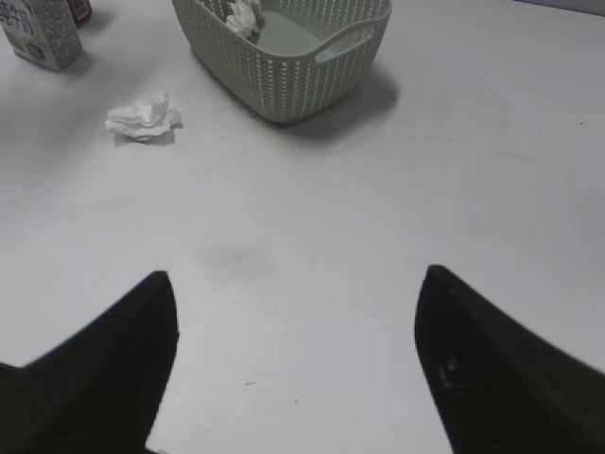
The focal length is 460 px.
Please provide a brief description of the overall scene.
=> A pale tabletop is seen from above, with a perforated basket near the far edge and a crumpled white piece of material lying to its left. Part of a patterned object is visible in the upper left corner. Two dark gripper fingers extend into view from the bottom of the image.
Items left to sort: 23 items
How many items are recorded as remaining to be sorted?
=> 23 items.
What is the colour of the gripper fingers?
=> The gripper fingers are black.
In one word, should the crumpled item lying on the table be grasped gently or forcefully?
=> Gently.
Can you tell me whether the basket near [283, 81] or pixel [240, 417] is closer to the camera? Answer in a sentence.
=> I'd say pixel [240, 417].
